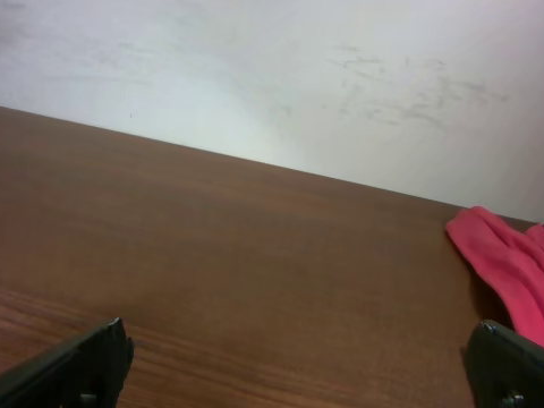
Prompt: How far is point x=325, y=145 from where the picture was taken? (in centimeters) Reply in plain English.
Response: It's 60.0 centimetres away.

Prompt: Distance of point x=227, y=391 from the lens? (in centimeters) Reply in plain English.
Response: 26.3 centimetres from the camera.

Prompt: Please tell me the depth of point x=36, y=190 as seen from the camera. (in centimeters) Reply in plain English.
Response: Roughly 45.9 centimetres.

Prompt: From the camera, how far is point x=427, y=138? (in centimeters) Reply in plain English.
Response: Maybe 56.2 centimetres.

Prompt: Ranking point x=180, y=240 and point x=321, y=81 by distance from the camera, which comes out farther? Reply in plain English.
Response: Point x=321, y=81 is more distant.

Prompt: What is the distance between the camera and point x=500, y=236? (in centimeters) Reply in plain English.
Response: 44.2 centimetres.

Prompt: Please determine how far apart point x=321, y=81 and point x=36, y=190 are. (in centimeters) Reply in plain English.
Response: It's about 40.7 centimetres.

